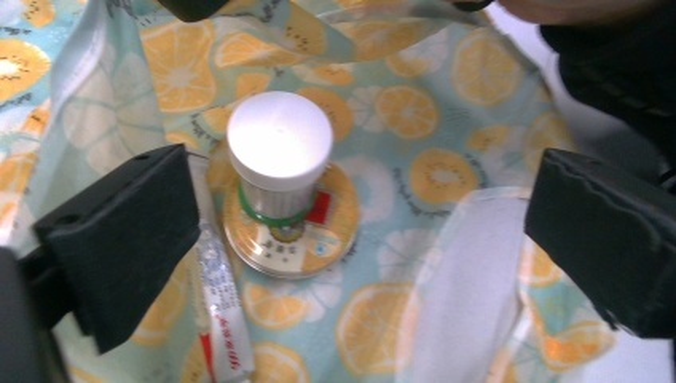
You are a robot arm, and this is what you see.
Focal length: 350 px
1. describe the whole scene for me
Two dark gripper jaws are open over light blue-green fabric printed with orange citrus slices, which looks like an open bag. Between them is a white-capped cylindrical container with a round, flat, yellowish tin by its base. A slim, pale item with red markings lies to the left of them.
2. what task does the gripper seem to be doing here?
Possibly packing or unpacking small items in a fabric bag
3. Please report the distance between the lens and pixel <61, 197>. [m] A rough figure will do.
Roughly 0.09 meters.
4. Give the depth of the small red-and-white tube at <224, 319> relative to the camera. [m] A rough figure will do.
About 0.15 meters.
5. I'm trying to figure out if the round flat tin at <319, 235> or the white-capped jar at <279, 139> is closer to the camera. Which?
The white-capped jar is nearer the lens.
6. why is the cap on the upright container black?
It isn't black, the cap is white.
